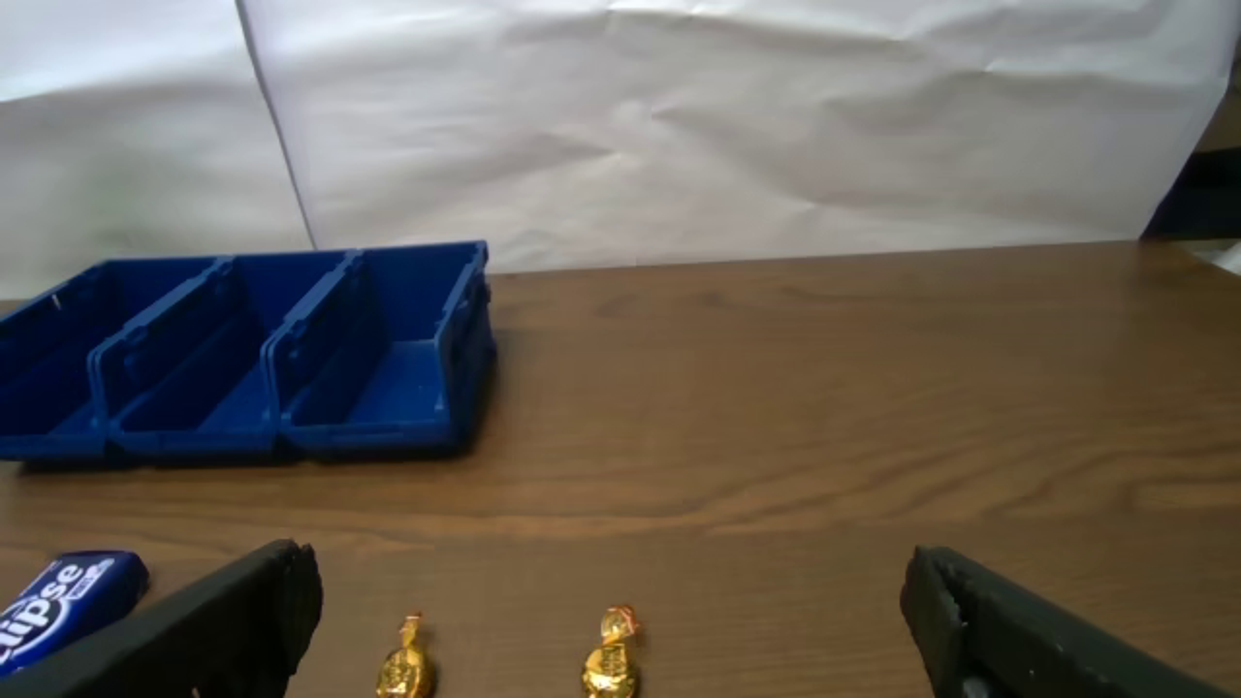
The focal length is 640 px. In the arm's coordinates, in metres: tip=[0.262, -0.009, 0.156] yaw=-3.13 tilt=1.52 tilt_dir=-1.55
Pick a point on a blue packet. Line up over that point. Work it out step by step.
Blue packet: pixel (59, 592)
Going straight down, the gripper lands: below the image
Gap right in the image ~ -0.261 m
Gap up in the image ~ 0.111 m
Image right, in the arm's axes = (cos(yaw), sin(yaw)) = (cos(-3.13), sin(-3.13)) = (-1.000, -0.012)
Image up, in the arm's axes = (-sin(yaw), cos(yaw)) = (0.012, -1.000)
Move = gap right * image right + gap up * image up = -0.261 * (-1.000, -0.012) + 0.111 * (0.012, -1.000) = (0.262, -0.108) m
New position = tip + move = (0.262, -0.009) + (0.262, -0.108) = (0.524, -0.117) m
Distance to move = sqrt(0.262**2 + (-0.108)**2) = 0.283 m
Lined up to begin with (within 0.02 m)? 0.283 >= 0.02, so no
